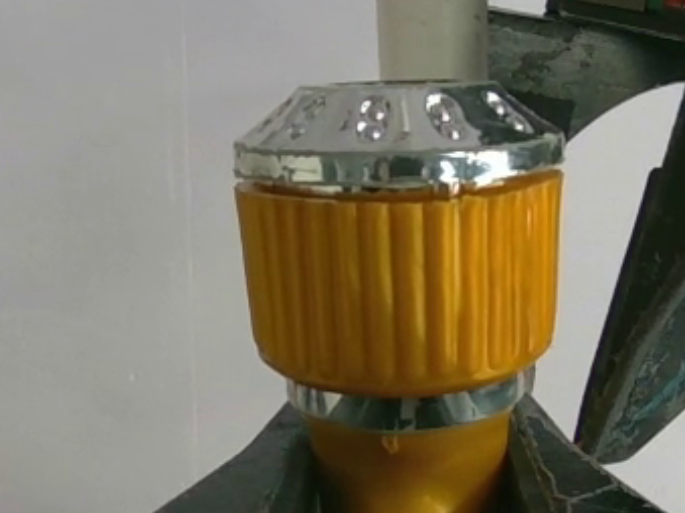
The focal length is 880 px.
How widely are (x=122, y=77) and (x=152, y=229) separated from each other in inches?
4.04

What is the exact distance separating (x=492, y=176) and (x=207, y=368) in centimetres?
48.1

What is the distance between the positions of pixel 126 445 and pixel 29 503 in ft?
0.23

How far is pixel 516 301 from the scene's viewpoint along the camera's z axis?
0.10 metres

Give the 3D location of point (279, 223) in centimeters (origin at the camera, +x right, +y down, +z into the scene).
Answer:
(-0.6, -0.3, 9.5)

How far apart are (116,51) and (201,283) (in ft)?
0.54

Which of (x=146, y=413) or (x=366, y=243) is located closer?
(x=366, y=243)

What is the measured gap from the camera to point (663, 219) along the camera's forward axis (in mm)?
144

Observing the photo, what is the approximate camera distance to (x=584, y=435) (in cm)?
15.7

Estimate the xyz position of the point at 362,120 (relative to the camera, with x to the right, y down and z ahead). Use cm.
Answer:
(0.2, -1.5, 9.5)

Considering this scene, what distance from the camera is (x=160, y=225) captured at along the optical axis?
1.880 ft

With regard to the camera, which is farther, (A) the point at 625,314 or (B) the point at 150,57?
(B) the point at 150,57

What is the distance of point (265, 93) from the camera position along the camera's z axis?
58.2 cm

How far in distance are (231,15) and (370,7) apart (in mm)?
92

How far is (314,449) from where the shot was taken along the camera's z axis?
10.7 cm

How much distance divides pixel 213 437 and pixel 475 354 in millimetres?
476

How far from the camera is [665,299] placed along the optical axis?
0.14 m

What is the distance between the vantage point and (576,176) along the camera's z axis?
0.56m

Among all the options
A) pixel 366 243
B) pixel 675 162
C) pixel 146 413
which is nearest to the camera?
pixel 366 243

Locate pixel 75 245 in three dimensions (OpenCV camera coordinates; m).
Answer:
(-0.168, -0.006, 0.574)

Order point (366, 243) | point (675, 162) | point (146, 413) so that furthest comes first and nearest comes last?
point (146, 413)
point (675, 162)
point (366, 243)

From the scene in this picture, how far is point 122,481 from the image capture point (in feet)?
1.80
